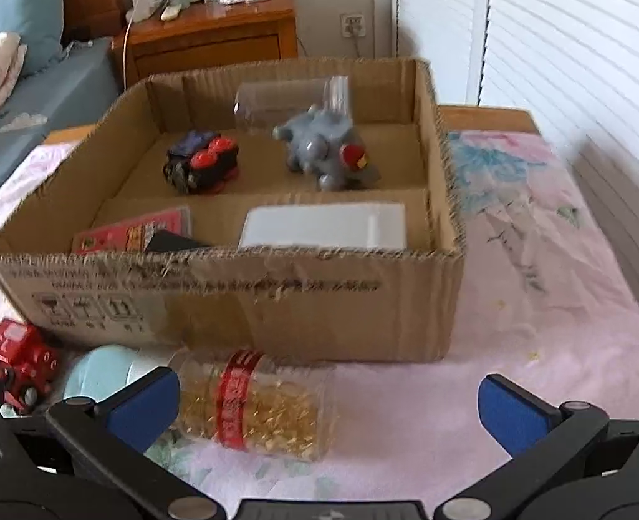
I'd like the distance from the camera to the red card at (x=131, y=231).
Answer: Around 29 cm
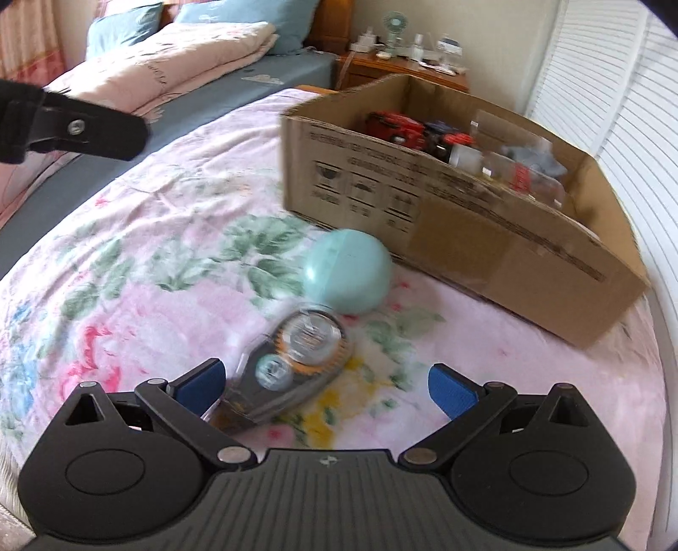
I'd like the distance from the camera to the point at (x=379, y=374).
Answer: Around 16 cm
